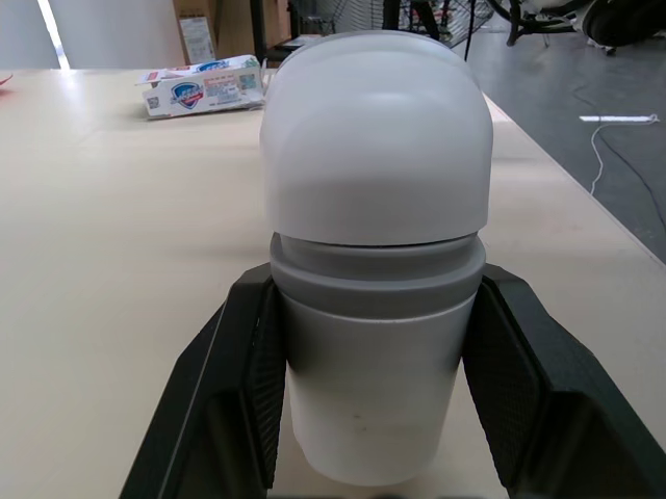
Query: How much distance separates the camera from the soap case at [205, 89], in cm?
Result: 38.0
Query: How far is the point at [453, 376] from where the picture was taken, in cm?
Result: 8.7
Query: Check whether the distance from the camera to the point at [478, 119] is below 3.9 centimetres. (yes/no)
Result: No
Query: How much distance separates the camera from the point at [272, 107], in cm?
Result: 7.1
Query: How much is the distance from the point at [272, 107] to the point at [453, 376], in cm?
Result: 6.5
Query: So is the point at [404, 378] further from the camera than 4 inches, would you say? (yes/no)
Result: No
